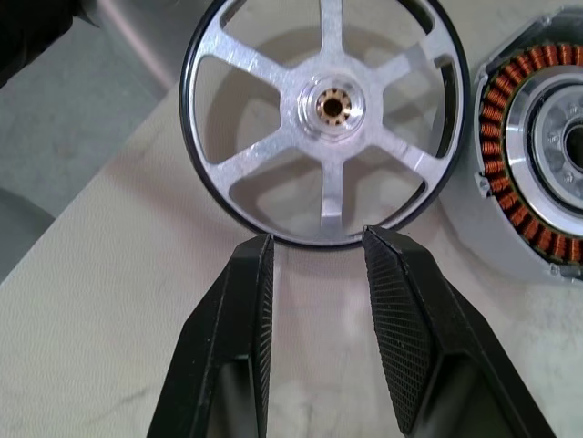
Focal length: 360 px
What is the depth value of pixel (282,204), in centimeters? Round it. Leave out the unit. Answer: 13
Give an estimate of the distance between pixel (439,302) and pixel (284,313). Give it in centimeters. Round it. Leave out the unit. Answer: 7
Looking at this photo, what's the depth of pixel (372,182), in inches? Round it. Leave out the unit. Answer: 5
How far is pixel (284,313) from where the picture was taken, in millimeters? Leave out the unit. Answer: 129
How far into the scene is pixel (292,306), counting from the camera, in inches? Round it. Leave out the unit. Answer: 5
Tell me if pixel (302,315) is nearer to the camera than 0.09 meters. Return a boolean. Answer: false
